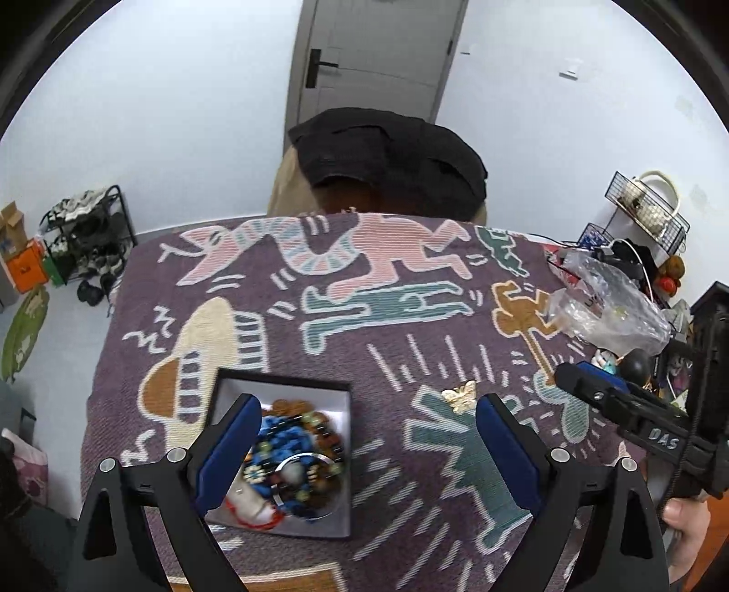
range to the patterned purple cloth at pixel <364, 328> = 31 centimetres
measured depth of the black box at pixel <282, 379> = 20 centimetres
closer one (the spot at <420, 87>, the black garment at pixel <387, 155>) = The black garment at pixel <387, 155>
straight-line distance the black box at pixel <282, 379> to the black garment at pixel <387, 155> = 54 centimetres
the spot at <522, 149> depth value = 89 centimetres
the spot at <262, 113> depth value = 109 centimetres
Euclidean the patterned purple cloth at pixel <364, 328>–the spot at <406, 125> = 53 centimetres
